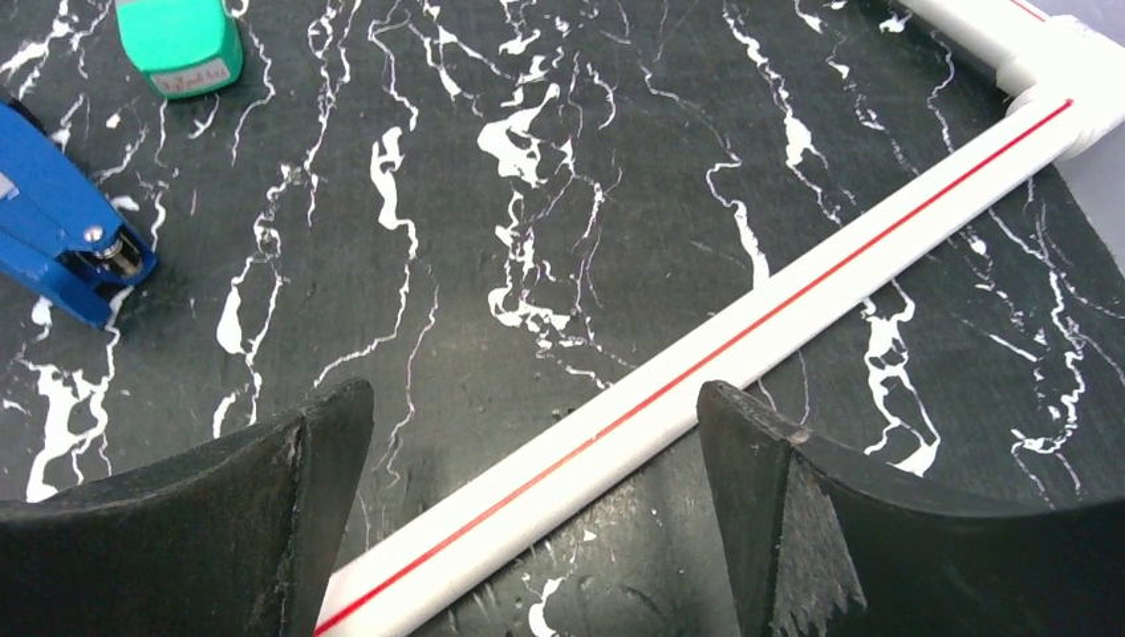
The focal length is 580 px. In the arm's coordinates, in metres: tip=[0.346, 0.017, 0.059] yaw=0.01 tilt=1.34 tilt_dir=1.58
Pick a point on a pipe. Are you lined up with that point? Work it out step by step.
Pipe: at (423, 567)
Going straight down, the gripper lands at: (536, 427)
Offset right in the image ≈ -0.030 m
Offset up in the image ≈ -0.041 m
Image right, in the arm's axes = (cos(yaw), sin(yaw)) = (cos(0.01), sin(0.01)) = (1.000, 0.010)
Image up, in the arm's axes = (-sin(yaw), cos(yaw)) = (-0.010, 1.000)
Move = offset right × image right + offset up × image up = -0.030 × (1.000, 0.010) + (-0.041) × (-0.010, 1.000) = (-0.030, -0.041) m
Goal = tip + move = (0.346, 0.017) + (-0.030, -0.041) = (0.316, -0.024) m
Distance to move = √((-0.030)² + (-0.041)²) = 0.051 m
Lined up (within 0.02 m)? 0.051 ≥ 0.02, so no
